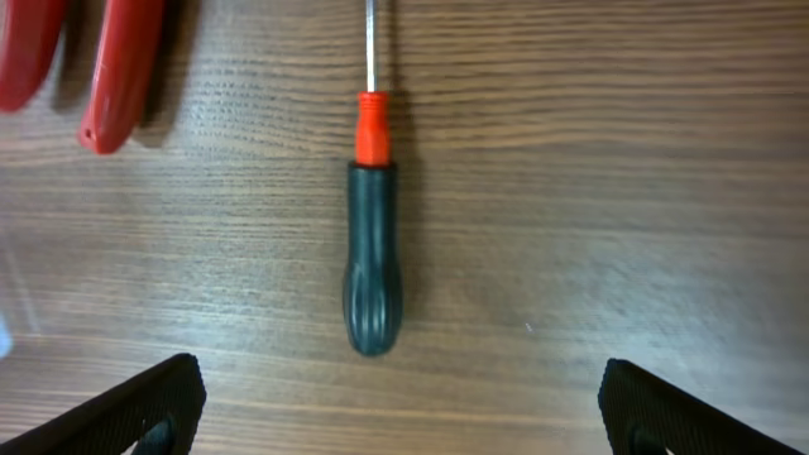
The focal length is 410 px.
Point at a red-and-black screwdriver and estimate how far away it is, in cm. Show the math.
Location: (372, 292)
Edges: (349, 178), (396, 178)
Size in pixels = 396 - 349 = 47 px
Physical size ≈ 1.6 cm
Distance = focal length × physical size / size in pixels = 410 × 1.6 / 47 = 14.0 cm
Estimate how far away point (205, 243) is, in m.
0.17
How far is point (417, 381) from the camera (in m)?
0.18
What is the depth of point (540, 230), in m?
0.15
